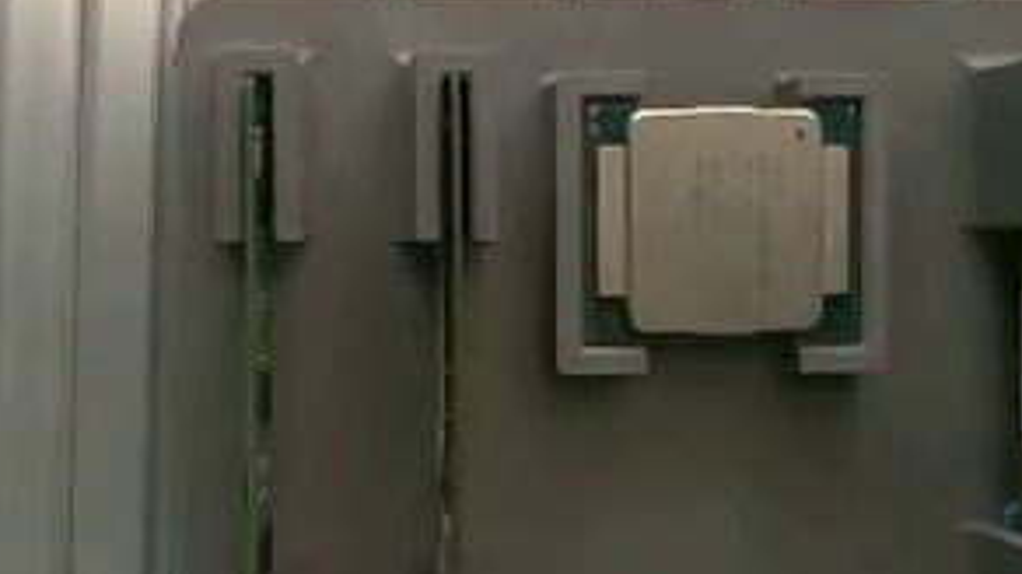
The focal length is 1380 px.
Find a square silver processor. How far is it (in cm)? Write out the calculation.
Position in the image: (726, 201)
Edges: (726, 110), (726, 334)
Apparent size = 334 - 110 = 224 px
Physical size ≈ 4.3 cm
Depth = focal length · physical size / apparent size = 1380 · 4.3 / 224 = 26.5 cm
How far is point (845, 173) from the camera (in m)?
0.27
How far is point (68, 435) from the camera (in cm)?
28.1
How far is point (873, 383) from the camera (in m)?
0.28
